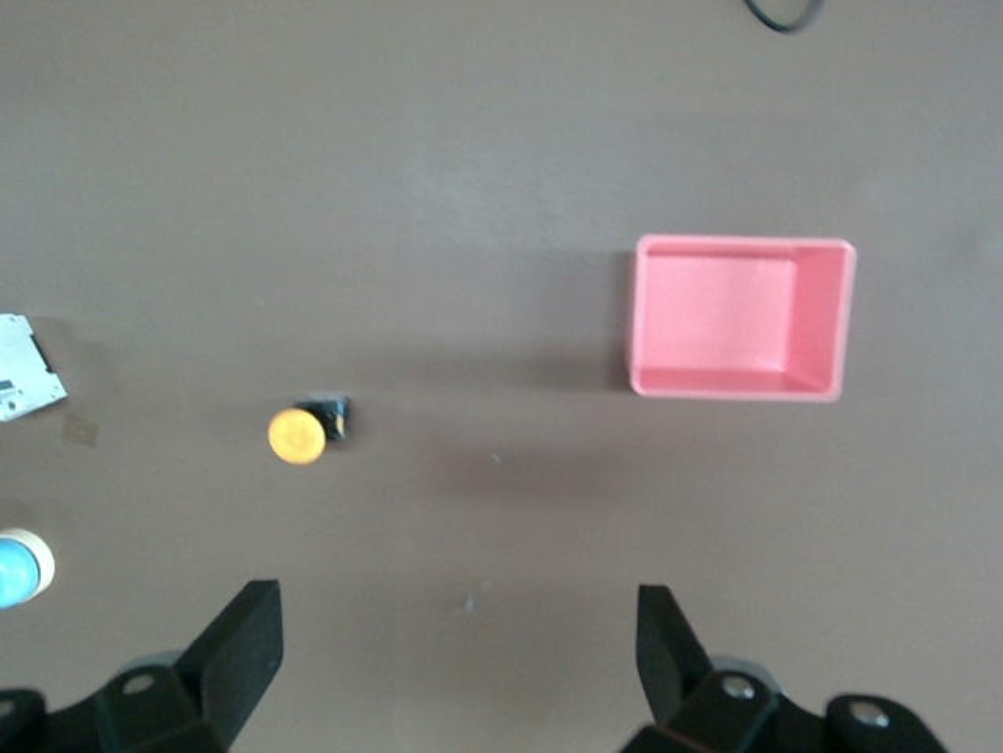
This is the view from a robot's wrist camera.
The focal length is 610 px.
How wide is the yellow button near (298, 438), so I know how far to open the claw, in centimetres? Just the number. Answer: 4.0
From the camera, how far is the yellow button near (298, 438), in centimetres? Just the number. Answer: 42.6
